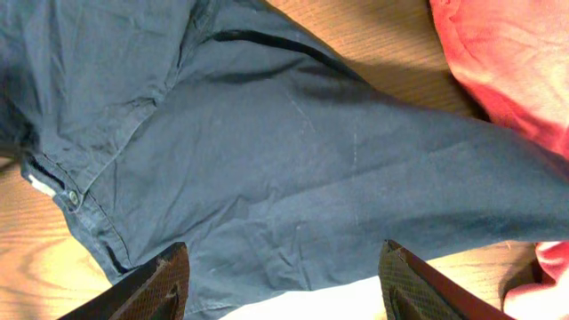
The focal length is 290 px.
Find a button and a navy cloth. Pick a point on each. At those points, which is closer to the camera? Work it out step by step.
Button: pixel (74, 198), depth ≈ 35.2 cm
Navy cloth: pixel (206, 137), depth ≈ 29.4 cm
Comparison: 29.4 < 35.2
Closer to the camera: navy cloth
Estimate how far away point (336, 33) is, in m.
0.247
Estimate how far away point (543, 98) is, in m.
0.206
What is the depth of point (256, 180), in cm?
28.4
